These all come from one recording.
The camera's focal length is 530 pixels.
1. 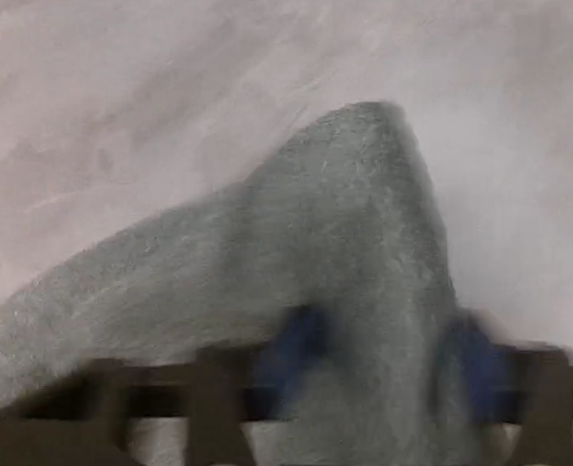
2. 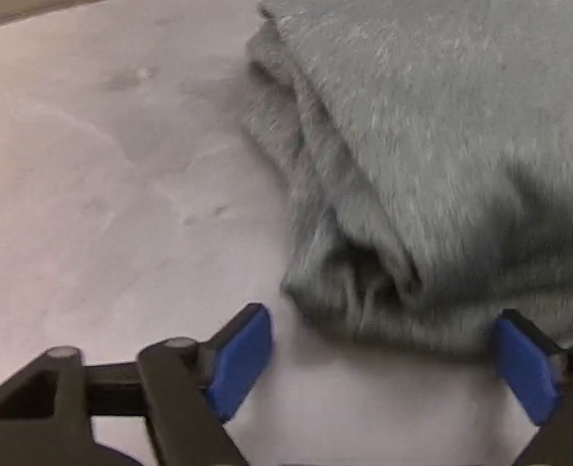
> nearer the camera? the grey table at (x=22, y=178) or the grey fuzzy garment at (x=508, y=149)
In the comparison between the grey table at (x=22, y=178) and the grey fuzzy garment at (x=508, y=149), the closer to the camera is the grey fuzzy garment.
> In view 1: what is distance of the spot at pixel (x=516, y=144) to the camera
By my estimate, the spot at pixel (x=516, y=144) is 216 mm from the camera.
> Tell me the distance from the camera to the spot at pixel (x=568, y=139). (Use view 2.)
By my estimate, the spot at pixel (x=568, y=139) is 148 mm from the camera.
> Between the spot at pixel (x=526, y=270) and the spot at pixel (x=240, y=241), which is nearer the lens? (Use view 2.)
Of the spot at pixel (x=240, y=241) and the spot at pixel (x=526, y=270), the shallower in depth is the spot at pixel (x=526, y=270).
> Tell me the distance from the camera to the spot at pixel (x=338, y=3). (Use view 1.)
The scene depth at the spot at pixel (x=338, y=3) is 271 mm.
